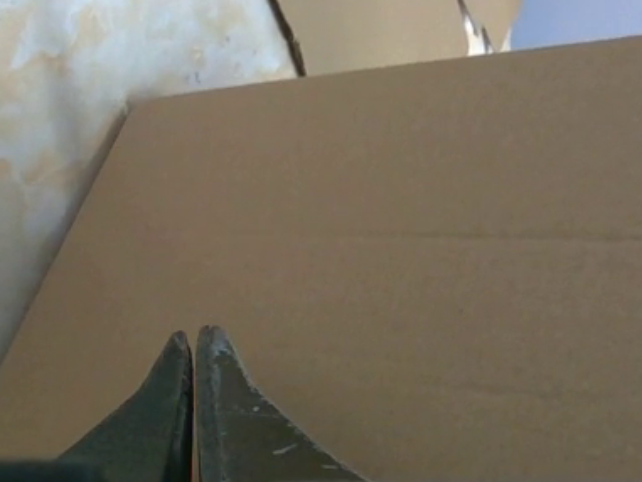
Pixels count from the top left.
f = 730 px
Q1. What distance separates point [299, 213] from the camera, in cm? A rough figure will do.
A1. 18 centimetres

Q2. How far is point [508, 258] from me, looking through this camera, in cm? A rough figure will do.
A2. 15 centimetres

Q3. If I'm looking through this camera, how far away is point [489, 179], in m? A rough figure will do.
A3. 0.17 metres

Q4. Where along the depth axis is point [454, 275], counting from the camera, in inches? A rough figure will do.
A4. 6 inches

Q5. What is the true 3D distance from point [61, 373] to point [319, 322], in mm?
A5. 70 millimetres

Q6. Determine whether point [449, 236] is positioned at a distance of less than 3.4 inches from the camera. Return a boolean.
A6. false

